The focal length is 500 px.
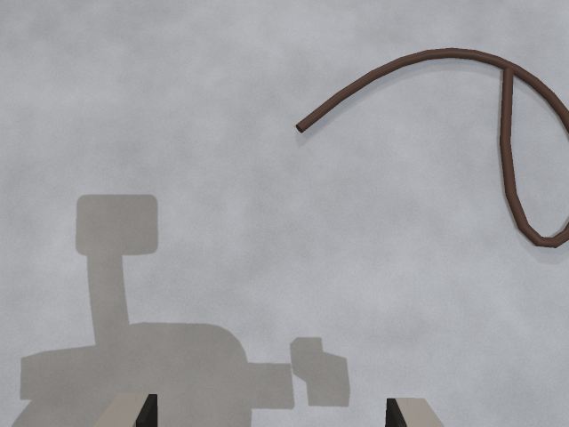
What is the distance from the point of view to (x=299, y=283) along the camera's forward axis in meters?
0.248

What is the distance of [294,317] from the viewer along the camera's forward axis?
243 mm

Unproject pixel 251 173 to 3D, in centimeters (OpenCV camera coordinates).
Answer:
(-1.8, -2.1, 26.6)

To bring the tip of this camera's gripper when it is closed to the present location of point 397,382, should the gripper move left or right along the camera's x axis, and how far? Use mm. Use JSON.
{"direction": "right", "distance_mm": 56}

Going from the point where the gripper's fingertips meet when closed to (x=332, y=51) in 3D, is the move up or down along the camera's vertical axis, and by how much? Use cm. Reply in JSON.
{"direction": "up", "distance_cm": 15.2}

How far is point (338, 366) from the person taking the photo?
236mm

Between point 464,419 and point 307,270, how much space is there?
3.87 inches

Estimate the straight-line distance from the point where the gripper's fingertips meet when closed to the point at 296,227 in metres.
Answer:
0.121

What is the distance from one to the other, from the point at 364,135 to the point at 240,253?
0.093 metres

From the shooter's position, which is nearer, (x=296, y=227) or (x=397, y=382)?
(x=397, y=382)

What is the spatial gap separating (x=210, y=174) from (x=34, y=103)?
10.8 centimetres

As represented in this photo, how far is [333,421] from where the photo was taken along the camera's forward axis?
229 mm

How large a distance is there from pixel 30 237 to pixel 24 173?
0.118 feet

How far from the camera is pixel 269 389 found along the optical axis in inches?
9.16

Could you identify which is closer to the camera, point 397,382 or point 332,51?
point 397,382

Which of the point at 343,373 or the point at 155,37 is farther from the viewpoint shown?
the point at 155,37

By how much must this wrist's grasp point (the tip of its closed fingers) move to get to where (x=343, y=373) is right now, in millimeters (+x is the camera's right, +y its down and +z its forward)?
(31, 16, 87)

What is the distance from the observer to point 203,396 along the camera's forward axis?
23.1cm

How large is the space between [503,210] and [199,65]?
0.602 feet

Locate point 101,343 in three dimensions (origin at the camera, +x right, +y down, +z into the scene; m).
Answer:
(-0.086, 0.062, 0.238)

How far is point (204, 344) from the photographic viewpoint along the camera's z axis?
23.9cm

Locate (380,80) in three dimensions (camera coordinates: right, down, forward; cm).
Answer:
(5.4, -7.5, 28.5)

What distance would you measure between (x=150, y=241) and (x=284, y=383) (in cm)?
9.6

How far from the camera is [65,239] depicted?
25.4 centimetres

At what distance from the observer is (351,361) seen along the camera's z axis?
0.237 meters
